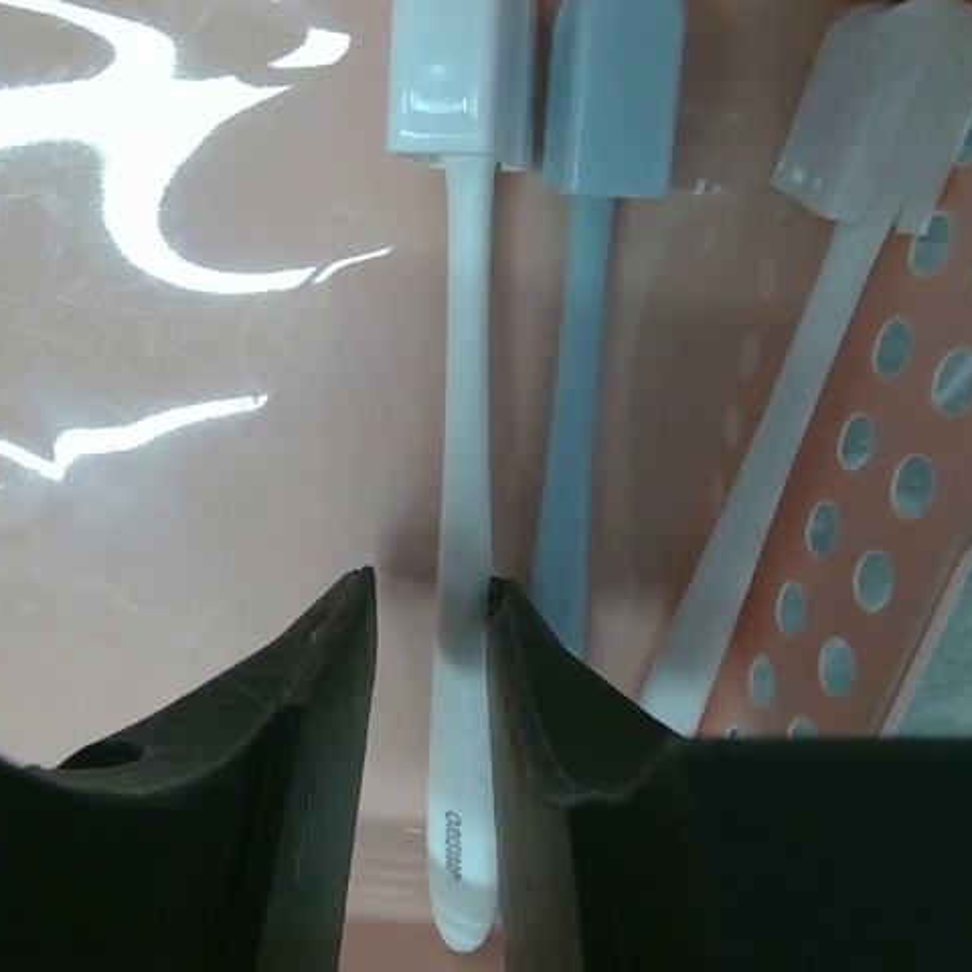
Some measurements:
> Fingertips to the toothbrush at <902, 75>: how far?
10.1 cm.
